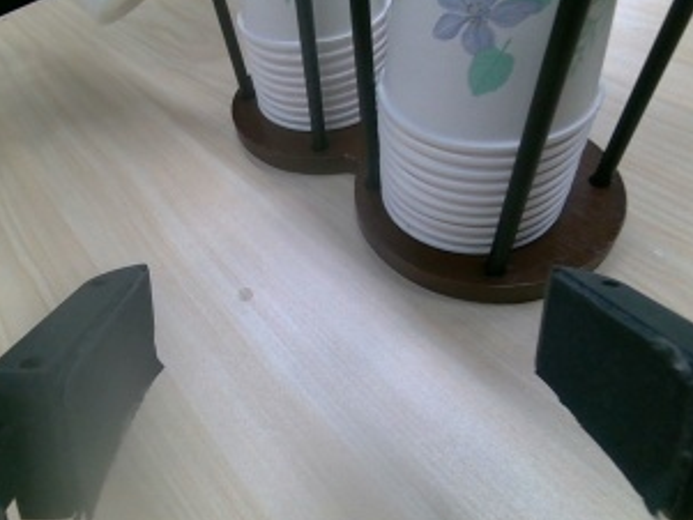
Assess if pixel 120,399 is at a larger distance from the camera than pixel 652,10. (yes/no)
No.
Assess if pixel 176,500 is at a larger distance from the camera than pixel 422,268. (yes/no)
No.
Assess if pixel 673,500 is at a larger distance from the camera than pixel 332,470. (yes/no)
No.
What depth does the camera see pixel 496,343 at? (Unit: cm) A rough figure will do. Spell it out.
Eighteen centimetres.
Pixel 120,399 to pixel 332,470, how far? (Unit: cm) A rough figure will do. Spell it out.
Ten centimetres.
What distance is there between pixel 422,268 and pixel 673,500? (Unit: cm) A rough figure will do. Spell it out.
Twelve centimetres.
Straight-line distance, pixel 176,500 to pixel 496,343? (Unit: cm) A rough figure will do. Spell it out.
Twelve centimetres.
